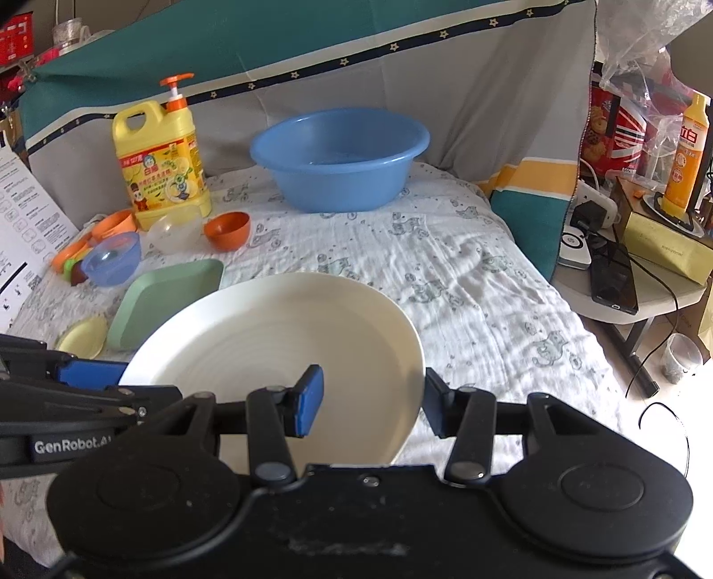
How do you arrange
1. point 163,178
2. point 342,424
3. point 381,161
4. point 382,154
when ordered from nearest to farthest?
point 342,424 → point 381,161 → point 163,178 → point 382,154

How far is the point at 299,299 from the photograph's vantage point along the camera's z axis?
0.687 feet

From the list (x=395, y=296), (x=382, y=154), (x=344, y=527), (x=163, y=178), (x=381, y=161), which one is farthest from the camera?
(x=382, y=154)

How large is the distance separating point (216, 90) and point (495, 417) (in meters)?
0.708

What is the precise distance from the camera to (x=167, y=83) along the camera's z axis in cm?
35.5

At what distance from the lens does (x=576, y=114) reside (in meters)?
0.350

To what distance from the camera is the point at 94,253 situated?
374 mm

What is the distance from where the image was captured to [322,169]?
1.244ft

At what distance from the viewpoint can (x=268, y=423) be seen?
0.074 meters

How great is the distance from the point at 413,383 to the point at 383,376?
2.1 cm

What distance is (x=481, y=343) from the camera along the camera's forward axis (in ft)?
0.917

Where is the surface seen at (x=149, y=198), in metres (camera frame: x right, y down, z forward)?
(-0.371, -0.164, 0.456)

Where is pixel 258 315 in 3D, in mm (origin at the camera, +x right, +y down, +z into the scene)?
(-72, 13, 209)

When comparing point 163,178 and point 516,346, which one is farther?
point 163,178

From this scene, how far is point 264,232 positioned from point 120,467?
432 millimetres

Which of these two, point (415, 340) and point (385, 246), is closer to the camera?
point (415, 340)

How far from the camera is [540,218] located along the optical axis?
440 millimetres

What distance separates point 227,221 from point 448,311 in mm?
328

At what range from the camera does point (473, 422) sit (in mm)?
76

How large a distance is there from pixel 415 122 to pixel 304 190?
225 millimetres

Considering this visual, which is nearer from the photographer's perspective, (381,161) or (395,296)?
(395,296)

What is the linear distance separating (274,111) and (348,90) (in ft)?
0.501

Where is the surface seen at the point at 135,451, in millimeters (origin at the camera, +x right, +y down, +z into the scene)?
(-49, 33, 52)
